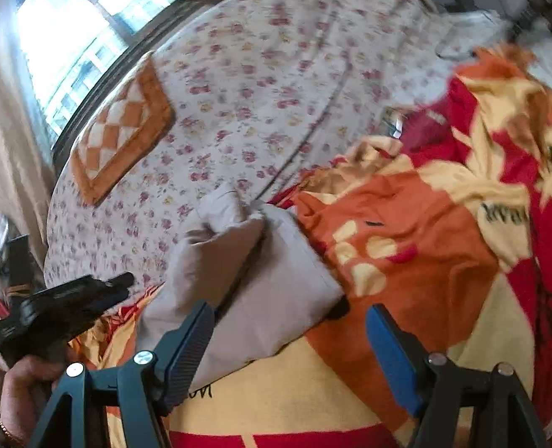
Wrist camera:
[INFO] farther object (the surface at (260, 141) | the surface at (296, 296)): The surface at (260, 141).
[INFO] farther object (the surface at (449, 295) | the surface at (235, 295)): The surface at (235, 295).
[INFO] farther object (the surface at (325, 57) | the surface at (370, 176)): The surface at (325, 57).
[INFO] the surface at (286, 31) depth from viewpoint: 49.5 cm.
